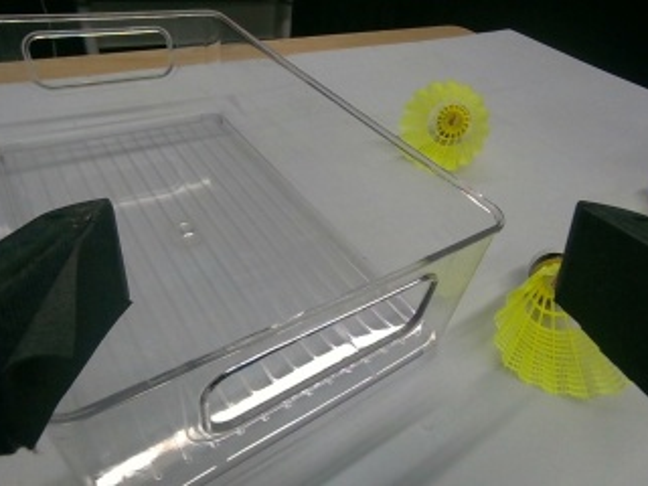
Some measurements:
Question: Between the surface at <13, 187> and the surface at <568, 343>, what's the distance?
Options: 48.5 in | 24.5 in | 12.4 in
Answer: 12.4 in

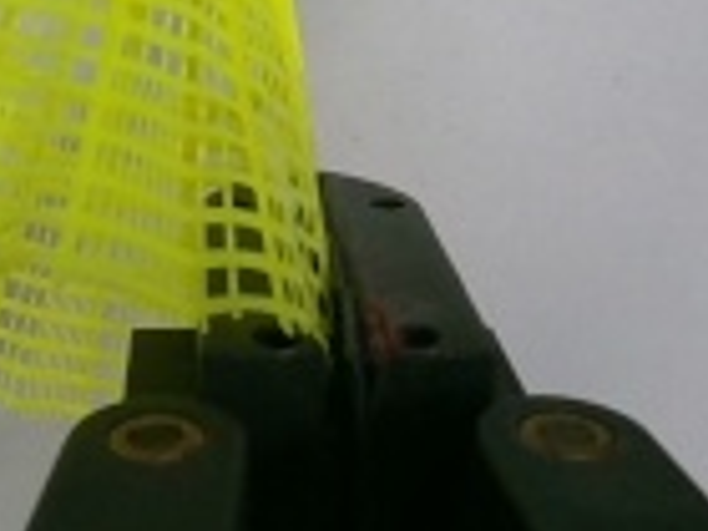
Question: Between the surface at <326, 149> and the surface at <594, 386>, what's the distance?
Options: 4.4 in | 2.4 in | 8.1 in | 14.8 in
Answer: 2.4 in

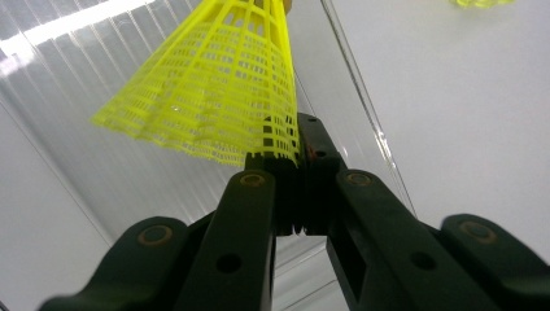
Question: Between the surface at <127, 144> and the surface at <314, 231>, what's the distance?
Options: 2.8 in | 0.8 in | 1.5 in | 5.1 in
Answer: 5.1 in

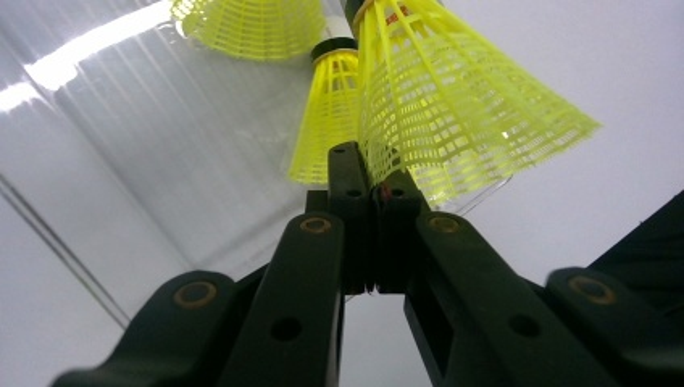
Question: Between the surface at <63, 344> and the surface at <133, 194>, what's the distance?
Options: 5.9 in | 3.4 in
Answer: 3.4 in

